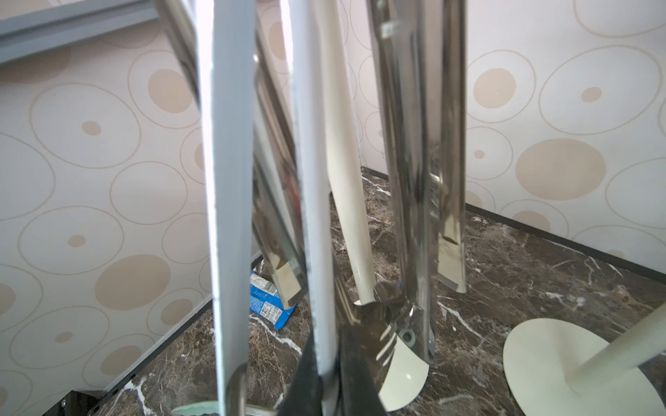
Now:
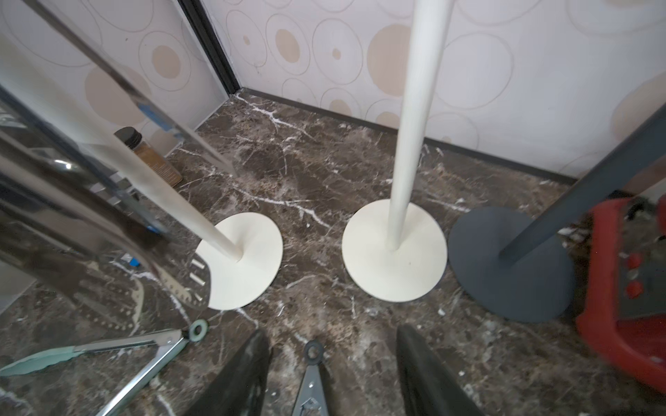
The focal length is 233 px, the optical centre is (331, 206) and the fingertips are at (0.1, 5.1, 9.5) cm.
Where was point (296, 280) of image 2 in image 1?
[450, 396]
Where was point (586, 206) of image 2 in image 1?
out of view
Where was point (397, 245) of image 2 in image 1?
[587, 391]
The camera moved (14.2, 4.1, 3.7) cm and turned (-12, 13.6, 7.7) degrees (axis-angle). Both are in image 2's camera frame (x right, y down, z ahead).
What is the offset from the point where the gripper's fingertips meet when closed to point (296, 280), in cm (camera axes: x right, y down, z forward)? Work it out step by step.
Same point in image 1: (450, 396)
Lens distortion: small
Without the rotation = (450, 396) rotated by (12, -13.6, -7.7) degrees = (393, 304)
Parallax in x = 393 - 296 = 97 px
Pixels from centre = 393 - 331 = 62 px
Depth = (focal length * move right - pixels from centre * move ahead) / parallax = (233 * 14.2 - 62 * 3.7) / 97 = (3308.6 - 229.4) / 97 = 3079.2 / 97 = 31.7 cm
Right of the camera ~ -4.7 cm
Down from the camera ~ 9.5 cm
Offset = (right, down, depth) - fingertips = (-4.7, 9.5, 31.7) - (0.1, 5.1, 9.5) = (-4.8, 4.4, 22.2) cm
Between the fingers? no
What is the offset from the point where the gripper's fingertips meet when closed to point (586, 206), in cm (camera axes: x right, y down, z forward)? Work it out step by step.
Same point in image 1: out of view, so can't triangulate
Depth by eye ~ 18.4 cm
Right of the camera = (x - centre x) * depth / focal length = (586 - 331) * 18.4 / 233 = 20.1 cm
Down from the camera = (y - centre y) * depth / focal length = (206 - 206) * 18.4 / 233 = 0.0 cm
Offset = (right, down, depth) - fingertips = (20.1, 0.0, 18.4) - (0.1, 5.1, 9.5) = (20.0, -5.1, 8.9) cm
Between the fingers? no
